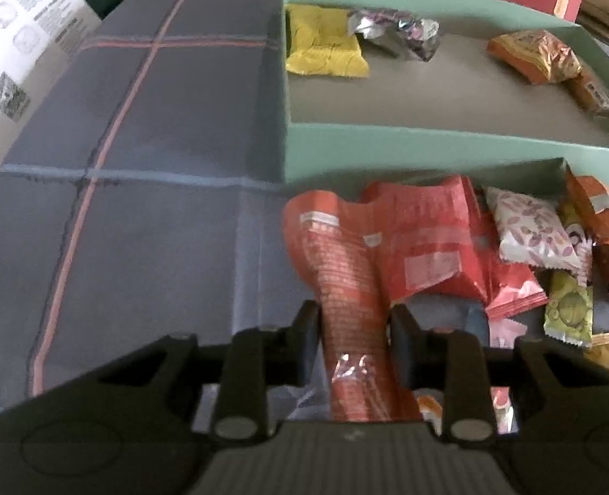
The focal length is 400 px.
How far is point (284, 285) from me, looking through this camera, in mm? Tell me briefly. Estimated at 219 mm.
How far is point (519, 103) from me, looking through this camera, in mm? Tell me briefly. Estimated at 329 mm.
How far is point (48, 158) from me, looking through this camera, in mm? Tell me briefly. Estimated at 247 mm.
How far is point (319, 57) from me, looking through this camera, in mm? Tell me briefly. Estimated at 299 mm.
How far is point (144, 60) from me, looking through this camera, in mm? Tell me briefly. Estimated at 314 mm.
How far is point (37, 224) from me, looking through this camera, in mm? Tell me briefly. Estimated at 219 mm.
